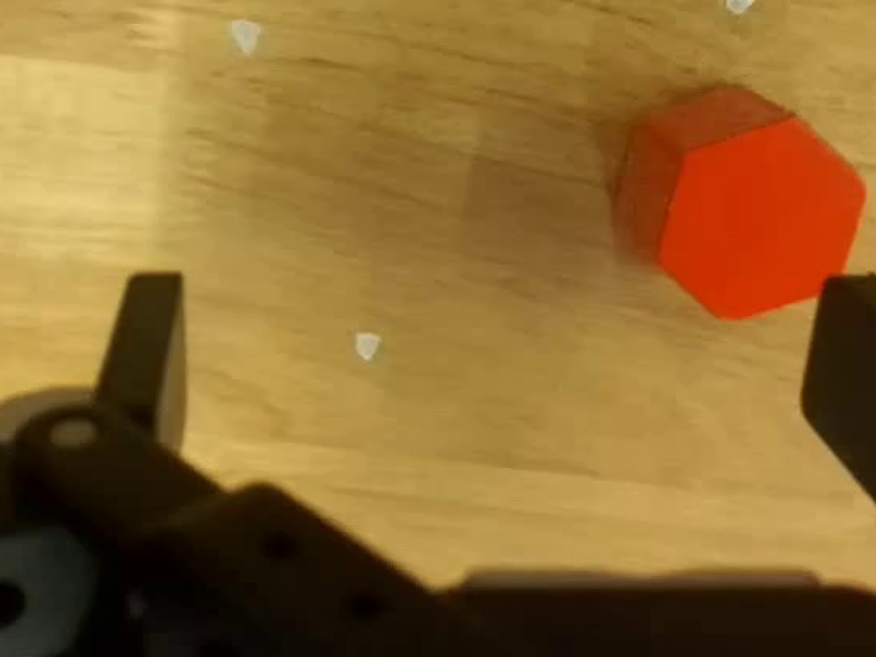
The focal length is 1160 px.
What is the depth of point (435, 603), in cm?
8.5
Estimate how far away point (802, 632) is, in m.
0.090
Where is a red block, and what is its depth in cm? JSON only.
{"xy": [743, 195], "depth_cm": 20.3}
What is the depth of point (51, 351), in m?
0.243
